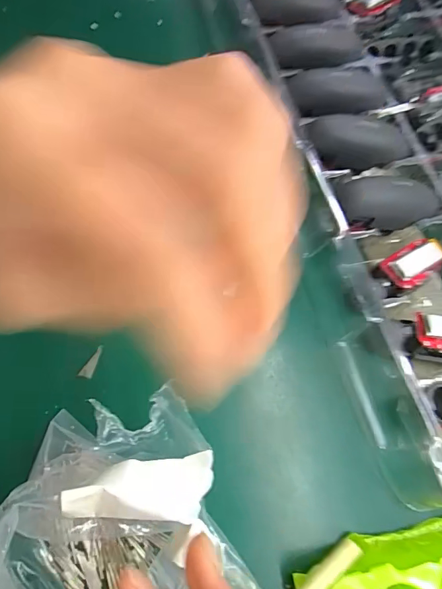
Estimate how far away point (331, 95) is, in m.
0.267
